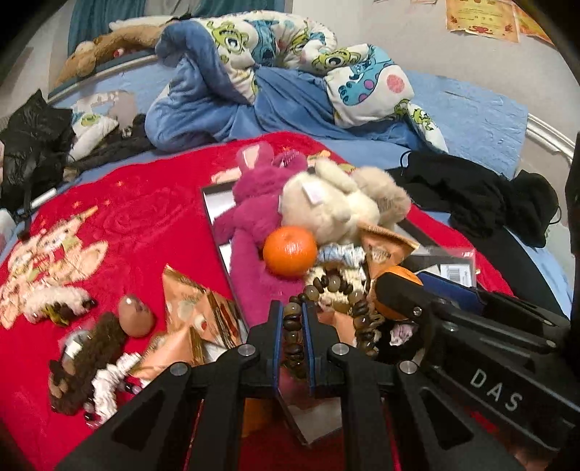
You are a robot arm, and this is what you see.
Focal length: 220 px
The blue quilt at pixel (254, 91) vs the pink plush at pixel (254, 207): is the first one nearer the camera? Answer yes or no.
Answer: No.
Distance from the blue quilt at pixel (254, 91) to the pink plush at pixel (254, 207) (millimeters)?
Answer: The distance is about 691mm.
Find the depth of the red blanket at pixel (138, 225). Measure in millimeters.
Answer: That's 289mm.
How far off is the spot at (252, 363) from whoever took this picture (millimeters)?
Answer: The spot at (252, 363) sits about 72mm away.
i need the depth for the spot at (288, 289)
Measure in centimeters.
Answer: About 15.9cm from the camera.
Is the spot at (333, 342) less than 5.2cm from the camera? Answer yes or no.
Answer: No.
